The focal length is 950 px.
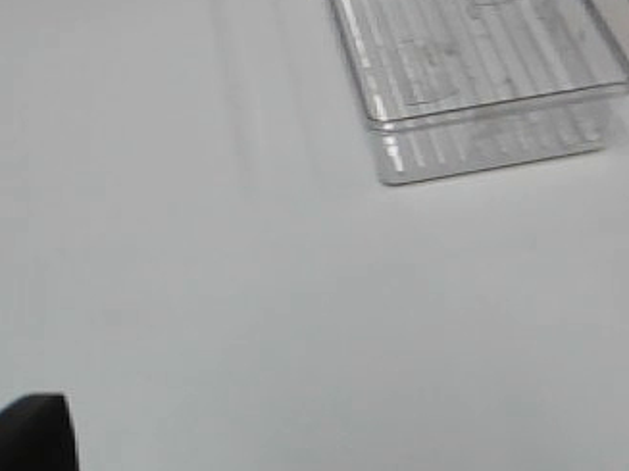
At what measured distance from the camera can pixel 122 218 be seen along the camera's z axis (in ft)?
1.550

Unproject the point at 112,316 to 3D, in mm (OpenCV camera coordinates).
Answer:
(-90, 36, 436)

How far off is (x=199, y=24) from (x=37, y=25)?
94 mm

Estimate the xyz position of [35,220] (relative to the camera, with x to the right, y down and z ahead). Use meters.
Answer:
(-0.135, -0.008, 0.475)

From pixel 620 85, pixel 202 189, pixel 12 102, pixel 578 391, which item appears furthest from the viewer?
pixel 12 102

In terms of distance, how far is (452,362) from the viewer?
0.408 metres

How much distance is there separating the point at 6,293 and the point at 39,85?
5.53 inches

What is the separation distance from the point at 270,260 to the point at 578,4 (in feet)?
0.695

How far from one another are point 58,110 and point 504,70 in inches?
9.64

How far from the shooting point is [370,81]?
52.3 cm

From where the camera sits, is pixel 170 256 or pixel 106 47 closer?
pixel 170 256

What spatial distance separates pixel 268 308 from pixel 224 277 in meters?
0.028

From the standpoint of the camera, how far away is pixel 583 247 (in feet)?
1.451

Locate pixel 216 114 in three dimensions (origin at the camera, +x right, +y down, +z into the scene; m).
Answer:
(-0.053, -0.065, 0.513)

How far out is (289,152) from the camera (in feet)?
1.617

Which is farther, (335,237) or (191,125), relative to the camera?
(191,125)

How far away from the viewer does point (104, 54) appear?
1.802 ft

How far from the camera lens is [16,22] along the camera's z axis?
22.55 inches

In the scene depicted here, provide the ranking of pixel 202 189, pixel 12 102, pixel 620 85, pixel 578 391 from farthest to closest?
pixel 12 102 > pixel 202 189 > pixel 620 85 > pixel 578 391

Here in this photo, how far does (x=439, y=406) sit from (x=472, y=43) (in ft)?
0.767

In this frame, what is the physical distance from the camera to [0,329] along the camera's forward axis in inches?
17.16

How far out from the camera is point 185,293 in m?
0.441

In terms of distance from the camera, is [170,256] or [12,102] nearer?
[170,256]
